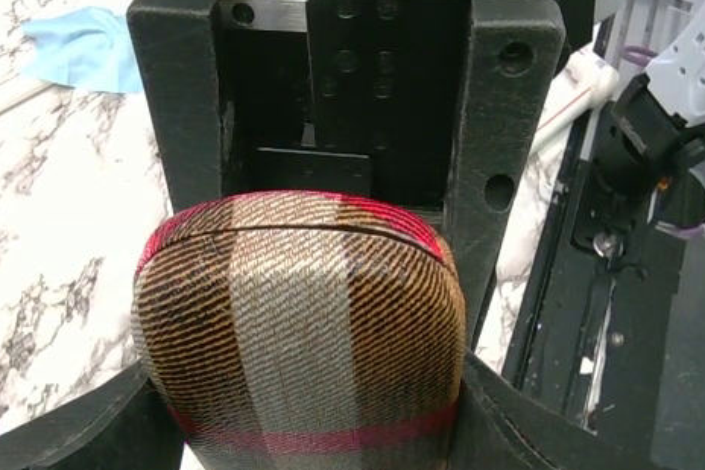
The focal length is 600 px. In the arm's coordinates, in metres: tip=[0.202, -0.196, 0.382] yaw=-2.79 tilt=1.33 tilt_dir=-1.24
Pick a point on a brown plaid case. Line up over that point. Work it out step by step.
Brown plaid case: at (298, 318)
Going straight down, the gripper lands at: (315, 356)
Gap right in the picture ≈ -0.004 m
Gap up in the picture ≈ -0.013 m (measured in the arm's xy plane; from this camera angle, the point appears above the landing spot)
Picture right, in the arm's axes = (cos(yaw), sin(yaw)) = (cos(-2.79), sin(-2.79)) = (-0.939, -0.344)
Picture up, in the arm's axes = (-sin(yaw), cos(yaw)) = (0.344, -0.939)
Move = gap right · picture right + gap up · picture up = -0.004 · (-0.939, -0.344) + (-0.013) · (0.344, -0.939) = (-0.001, 0.014) m
Target = tip + move = (0.202, -0.196) + (-0.001, 0.014) = (0.201, -0.182) m
Length of the move = √((-0.001)² + 0.014²) = 0.014 m
Already lined up (within 0.02 m)? 0.014 < 0.02, so yes
